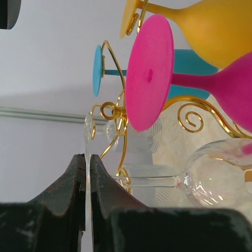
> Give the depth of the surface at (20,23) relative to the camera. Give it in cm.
56.2 cm
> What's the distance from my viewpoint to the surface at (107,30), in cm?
61.1 cm
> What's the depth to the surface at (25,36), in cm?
59.5 cm
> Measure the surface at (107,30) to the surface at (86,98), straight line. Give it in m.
0.326 m
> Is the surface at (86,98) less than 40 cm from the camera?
Nope
